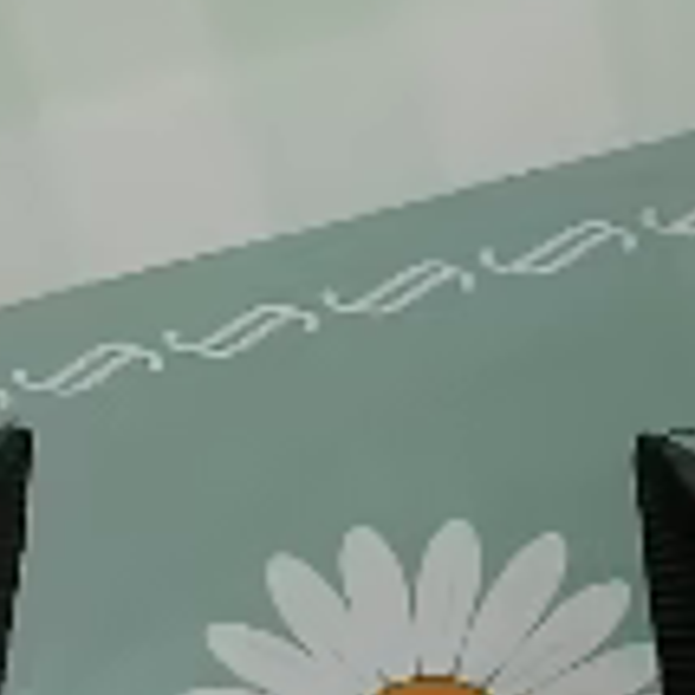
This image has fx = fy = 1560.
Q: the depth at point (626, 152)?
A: 12.6in
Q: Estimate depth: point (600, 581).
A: 14.1in
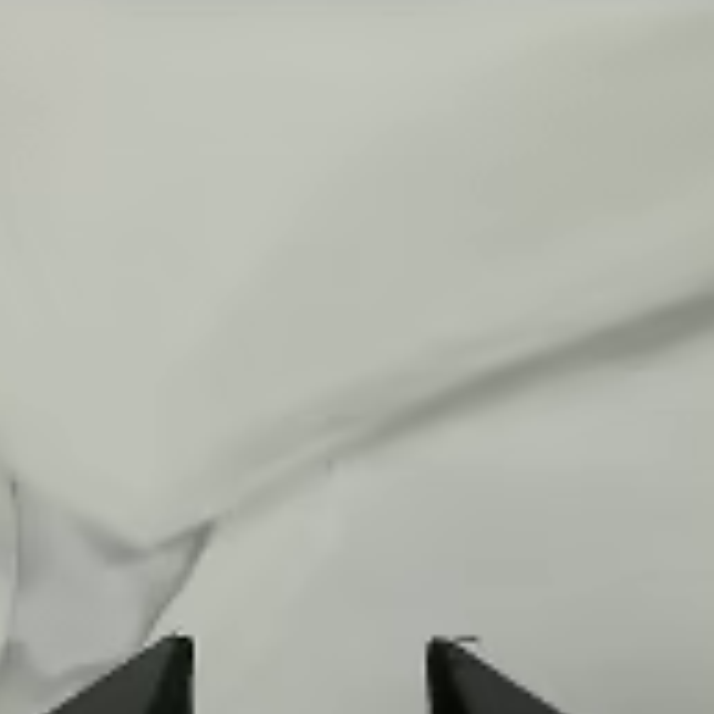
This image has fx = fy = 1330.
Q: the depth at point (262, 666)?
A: 11.7in
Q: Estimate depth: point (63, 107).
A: 9.5in
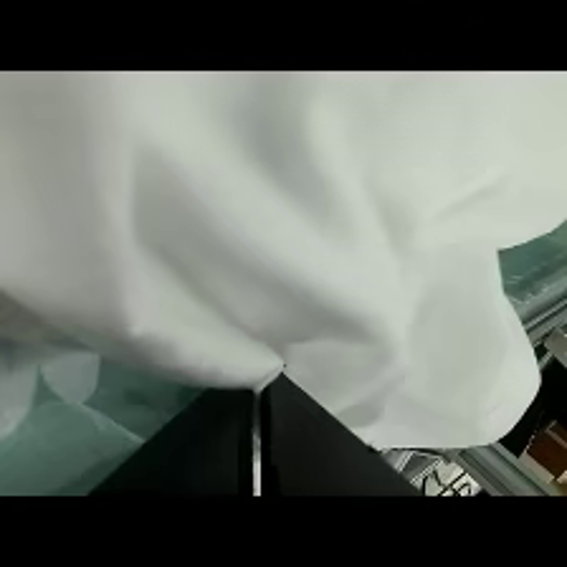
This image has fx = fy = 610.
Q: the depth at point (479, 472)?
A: 13.8in
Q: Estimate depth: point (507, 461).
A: 13.7in
